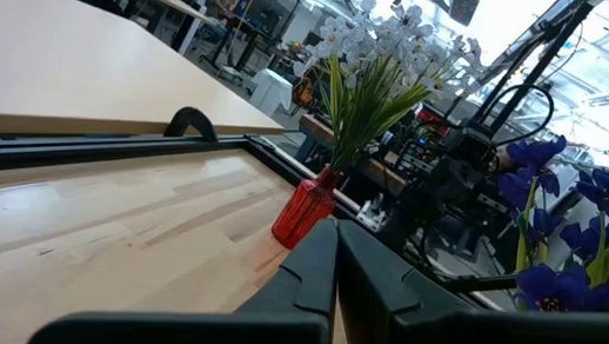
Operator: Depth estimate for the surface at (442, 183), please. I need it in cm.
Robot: That's 59.5 cm.
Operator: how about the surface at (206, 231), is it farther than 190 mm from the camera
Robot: yes
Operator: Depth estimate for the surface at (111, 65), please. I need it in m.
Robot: Approximately 0.816 m.
